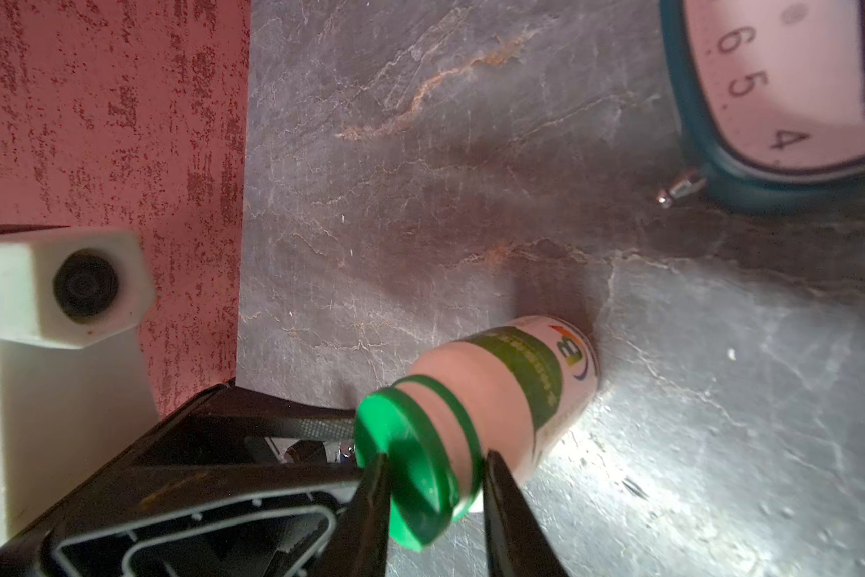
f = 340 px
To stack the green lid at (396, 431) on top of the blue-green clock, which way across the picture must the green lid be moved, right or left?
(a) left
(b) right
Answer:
b
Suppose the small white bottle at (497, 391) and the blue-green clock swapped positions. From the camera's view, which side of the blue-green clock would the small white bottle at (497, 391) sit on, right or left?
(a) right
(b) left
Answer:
a
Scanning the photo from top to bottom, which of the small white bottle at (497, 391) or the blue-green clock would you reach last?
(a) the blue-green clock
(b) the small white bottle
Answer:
b
